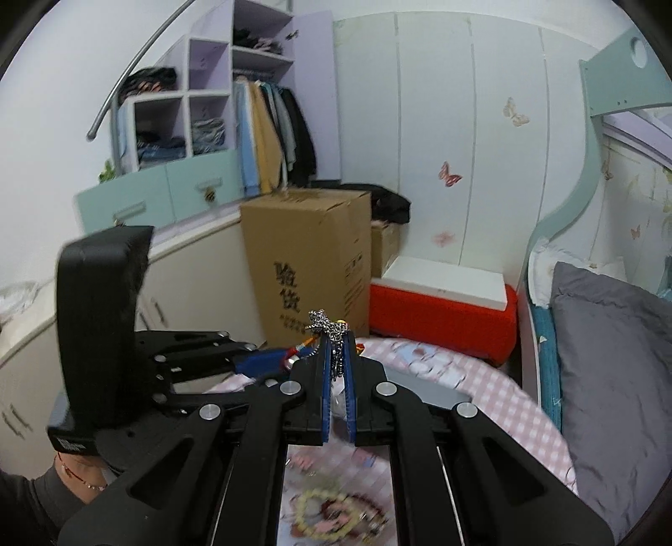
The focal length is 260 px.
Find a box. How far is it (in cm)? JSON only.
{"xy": [306, 240], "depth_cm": 85.8}
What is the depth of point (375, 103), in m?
1.149
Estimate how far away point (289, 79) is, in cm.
119.3
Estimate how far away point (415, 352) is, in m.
0.395
